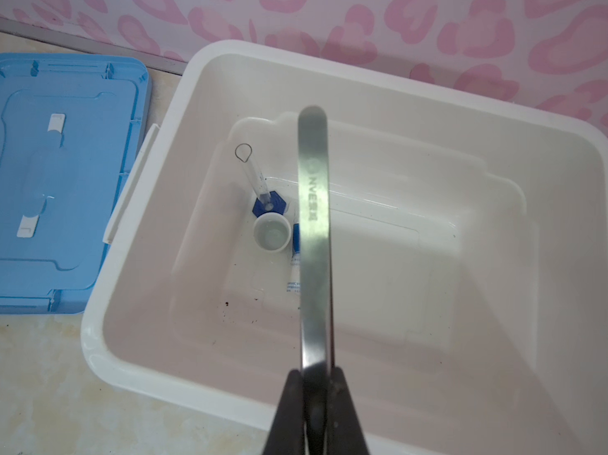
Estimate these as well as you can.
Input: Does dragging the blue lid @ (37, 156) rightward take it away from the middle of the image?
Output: no
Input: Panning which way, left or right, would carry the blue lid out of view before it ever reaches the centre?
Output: right
